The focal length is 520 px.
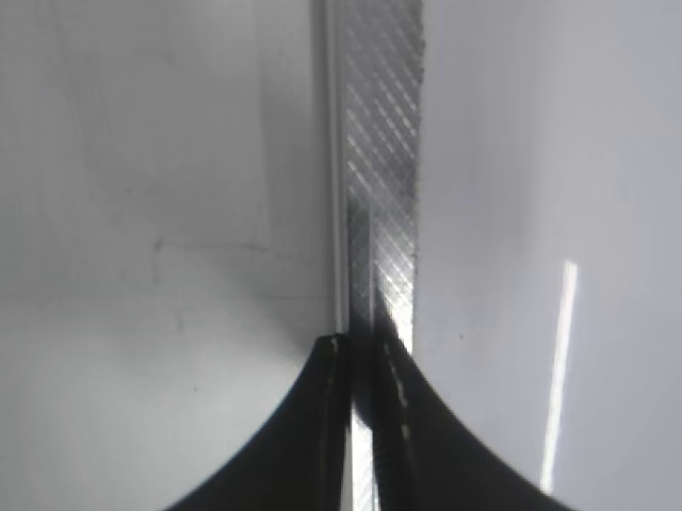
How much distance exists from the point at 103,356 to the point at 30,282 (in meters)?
0.02

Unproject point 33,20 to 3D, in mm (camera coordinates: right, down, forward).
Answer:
(-52, -37, 89)

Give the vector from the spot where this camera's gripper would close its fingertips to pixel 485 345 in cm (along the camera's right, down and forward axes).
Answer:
(3.2, -0.6, 0.5)

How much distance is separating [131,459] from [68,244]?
0.172 feet

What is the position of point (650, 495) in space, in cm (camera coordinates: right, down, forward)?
(9.6, 8.0, 16.3)

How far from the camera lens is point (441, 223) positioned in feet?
0.37

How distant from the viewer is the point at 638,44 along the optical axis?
0.378ft

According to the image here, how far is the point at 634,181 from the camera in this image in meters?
0.13

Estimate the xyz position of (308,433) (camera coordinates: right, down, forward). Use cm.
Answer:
(-0.5, 3.0, 8.0)

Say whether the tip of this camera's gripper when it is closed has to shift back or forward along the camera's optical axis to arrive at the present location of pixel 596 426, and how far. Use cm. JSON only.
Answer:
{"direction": "forward", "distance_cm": 2.8}

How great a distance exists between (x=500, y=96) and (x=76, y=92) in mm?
81

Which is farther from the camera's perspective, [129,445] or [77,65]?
[129,445]

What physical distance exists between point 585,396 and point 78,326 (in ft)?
0.42

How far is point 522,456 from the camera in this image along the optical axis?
146 mm

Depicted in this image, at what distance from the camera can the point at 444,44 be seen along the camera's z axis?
10.0 centimetres

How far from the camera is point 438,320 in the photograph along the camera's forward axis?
0.389 feet

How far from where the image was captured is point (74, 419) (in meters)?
0.11

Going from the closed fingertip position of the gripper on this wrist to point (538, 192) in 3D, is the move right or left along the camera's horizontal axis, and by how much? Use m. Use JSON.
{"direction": "right", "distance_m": 0.043}

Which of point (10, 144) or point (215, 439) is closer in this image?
point (10, 144)

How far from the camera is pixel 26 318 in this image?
10.4cm

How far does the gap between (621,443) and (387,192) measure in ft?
0.37

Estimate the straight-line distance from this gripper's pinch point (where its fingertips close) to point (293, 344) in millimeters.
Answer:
17

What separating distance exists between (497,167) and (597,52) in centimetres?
3.2

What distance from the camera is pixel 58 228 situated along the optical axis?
0.323 feet
